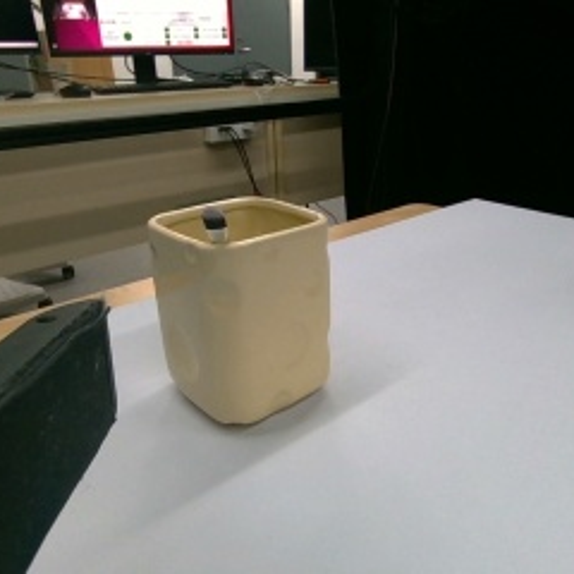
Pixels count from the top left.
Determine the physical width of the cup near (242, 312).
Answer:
Roughly 9.7 centimetres
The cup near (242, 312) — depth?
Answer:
Roughly 26.0 centimetres
